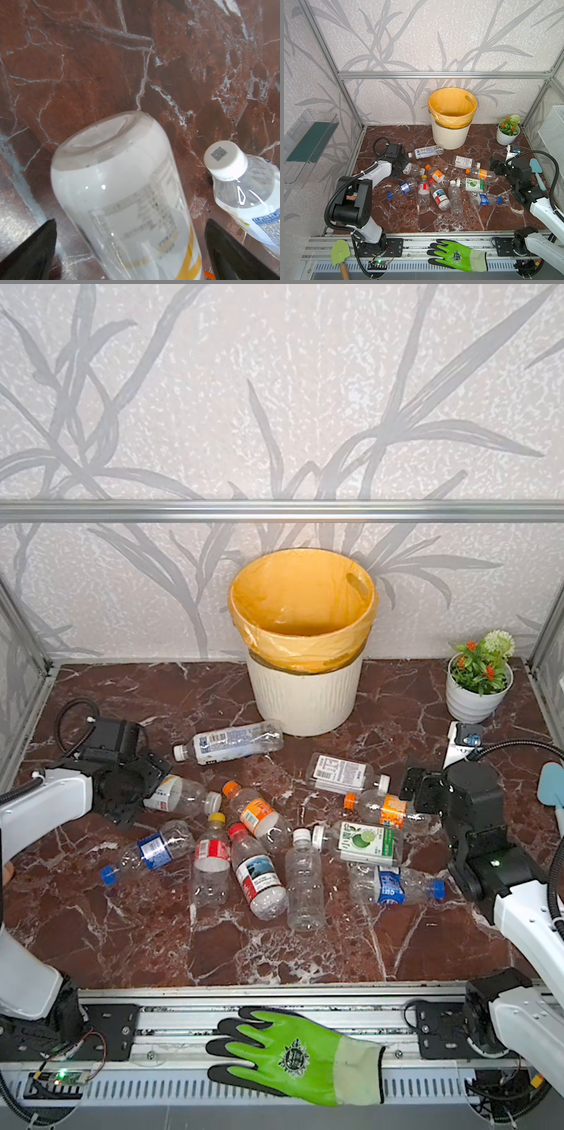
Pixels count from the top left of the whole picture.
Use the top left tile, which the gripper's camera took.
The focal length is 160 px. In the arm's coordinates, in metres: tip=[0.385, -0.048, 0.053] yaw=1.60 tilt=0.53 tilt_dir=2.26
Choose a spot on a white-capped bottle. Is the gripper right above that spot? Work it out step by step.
White-capped bottle: at (258, 206)
Spot straight below the gripper: (106, 195)
Error right in the image ≈ 0.115 m
Error up in the image ≈ -0.007 m
Image right, in the arm's axes = (cos(yaw), sin(yaw)) = (cos(1.60), sin(1.60)) = (-0.029, 1.000)
Image up, in the arm's axes = (-sin(yaw), cos(yaw)) = (-1.000, -0.029)
Move = error right × image right + error up × image up = 0.115 × (-0.029, 1.000) + (-0.007) × (-1.000, -0.029) = (0.004, 0.115) m
New position = tip + move = (0.385, -0.048) + (0.004, 0.115) = (0.389, 0.067) m
Distance to move = √(0.004² + 0.115²) = 0.115 m
Lined up (within 0.02 m)? 0.115 ≥ 0.02, so no
